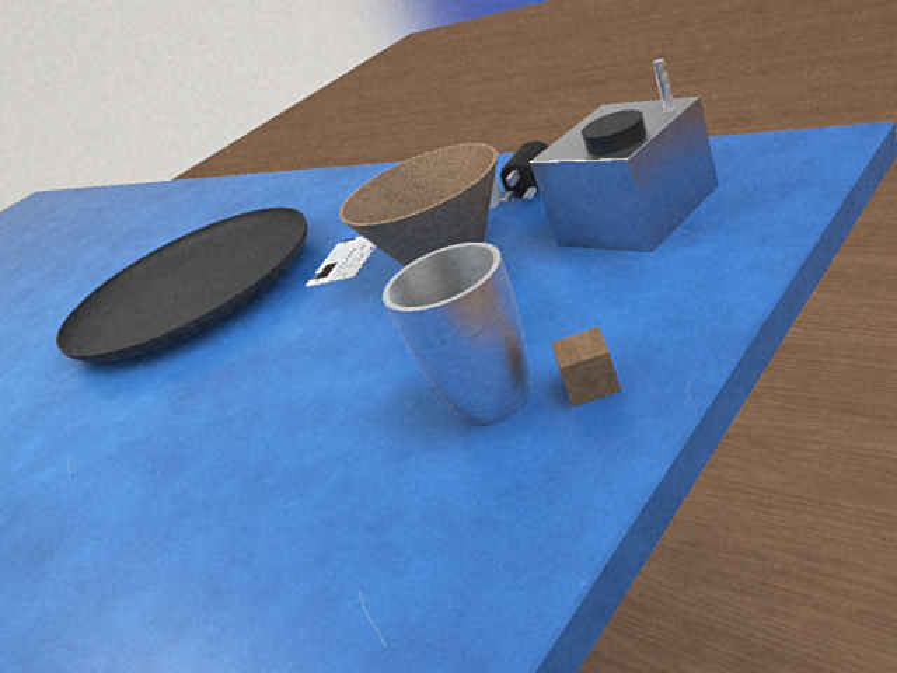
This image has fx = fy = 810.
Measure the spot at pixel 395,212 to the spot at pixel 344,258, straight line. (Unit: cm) 9
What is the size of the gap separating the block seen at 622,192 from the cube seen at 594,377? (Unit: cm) 13
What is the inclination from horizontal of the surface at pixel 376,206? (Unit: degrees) 63
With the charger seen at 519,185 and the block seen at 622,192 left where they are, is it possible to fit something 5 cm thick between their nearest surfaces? yes
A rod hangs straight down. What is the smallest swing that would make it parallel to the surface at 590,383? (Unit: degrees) 0
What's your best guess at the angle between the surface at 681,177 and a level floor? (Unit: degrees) 90
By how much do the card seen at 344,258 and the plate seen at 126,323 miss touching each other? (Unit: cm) 3
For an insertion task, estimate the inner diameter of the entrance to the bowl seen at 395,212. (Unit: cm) 13
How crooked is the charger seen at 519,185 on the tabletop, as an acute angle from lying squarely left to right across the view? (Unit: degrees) 63
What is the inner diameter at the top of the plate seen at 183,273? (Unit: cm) 27
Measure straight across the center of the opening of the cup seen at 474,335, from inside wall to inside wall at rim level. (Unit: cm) 6
